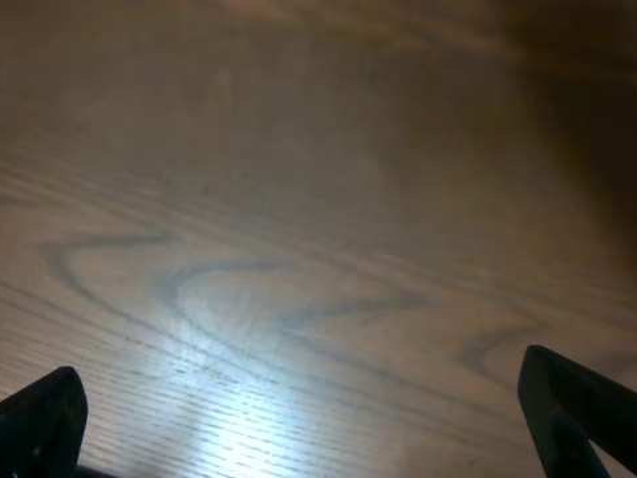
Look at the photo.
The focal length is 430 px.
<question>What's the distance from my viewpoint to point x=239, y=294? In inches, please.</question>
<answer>Its depth is about 12.9 inches.</answer>
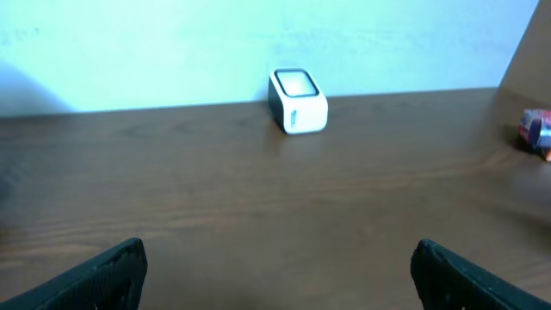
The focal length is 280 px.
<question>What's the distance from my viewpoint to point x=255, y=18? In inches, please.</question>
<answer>Its depth is about 20.6 inches.</answer>
